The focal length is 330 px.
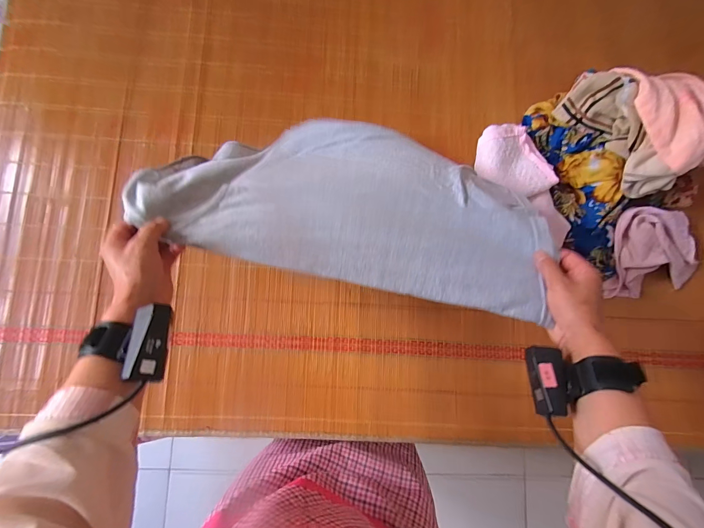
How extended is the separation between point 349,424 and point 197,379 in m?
0.30

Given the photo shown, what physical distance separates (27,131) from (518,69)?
41.65 inches

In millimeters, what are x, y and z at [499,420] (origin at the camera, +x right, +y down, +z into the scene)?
(280, 297, 617)

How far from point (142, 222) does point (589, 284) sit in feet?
1.75

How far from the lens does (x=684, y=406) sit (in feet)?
2.15

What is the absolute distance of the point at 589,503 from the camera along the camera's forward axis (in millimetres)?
282

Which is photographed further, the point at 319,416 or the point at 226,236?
the point at 319,416

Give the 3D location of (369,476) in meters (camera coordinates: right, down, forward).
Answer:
(0.031, 0.367, 0.563)

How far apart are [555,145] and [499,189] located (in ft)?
0.87

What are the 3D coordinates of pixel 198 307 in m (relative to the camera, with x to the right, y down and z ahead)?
(-0.298, 0.085, 0.631)

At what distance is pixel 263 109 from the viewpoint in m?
0.70

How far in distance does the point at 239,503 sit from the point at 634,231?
846 millimetres

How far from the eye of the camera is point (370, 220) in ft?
1.43

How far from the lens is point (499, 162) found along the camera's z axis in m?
0.64

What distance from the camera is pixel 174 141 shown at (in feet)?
2.22

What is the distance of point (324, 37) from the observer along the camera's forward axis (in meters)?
0.73

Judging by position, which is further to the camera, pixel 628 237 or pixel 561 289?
pixel 628 237

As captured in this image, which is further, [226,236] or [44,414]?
[226,236]

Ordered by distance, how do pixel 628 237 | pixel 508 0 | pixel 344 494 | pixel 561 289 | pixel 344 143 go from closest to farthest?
pixel 561 289
pixel 344 494
pixel 344 143
pixel 628 237
pixel 508 0

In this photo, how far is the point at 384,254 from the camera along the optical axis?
0.42 metres

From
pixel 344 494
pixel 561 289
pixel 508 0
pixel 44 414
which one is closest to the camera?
pixel 44 414

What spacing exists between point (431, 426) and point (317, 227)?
0.45 meters

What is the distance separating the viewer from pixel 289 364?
2.044ft
